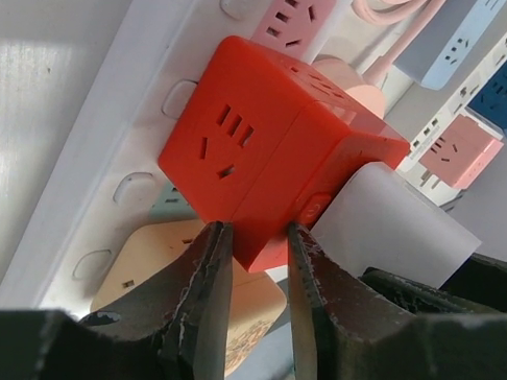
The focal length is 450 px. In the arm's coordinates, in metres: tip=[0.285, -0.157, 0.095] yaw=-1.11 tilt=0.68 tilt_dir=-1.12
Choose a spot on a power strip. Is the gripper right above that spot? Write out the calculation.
Power strip: at (128, 119)
Going straight down, the gripper lands at: (236, 205)
Gap right in the image ~ -0.015 m
Gap up in the image ~ 0.020 m
Image right, in the arm's axes = (cos(yaw), sin(yaw)) = (cos(-1.11), sin(-1.11)) = (0.445, -0.896)
Image up, in the arm's axes = (-sin(yaw), cos(yaw)) = (0.896, 0.445)
Move = gap right * image right + gap up * image up = -0.015 * (0.445, -0.896) + 0.020 * (0.896, 0.445) = (0.011, 0.022) m
Goal = tip + move = (0.285, -0.157) + (0.011, 0.022) = (0.296, -0.135) m
Length of the move = sqrt(0.011**2 + 0.022**2) = 0.025 m
Lined up (within 0.02 m)? 0.025 >= 0.02, so no
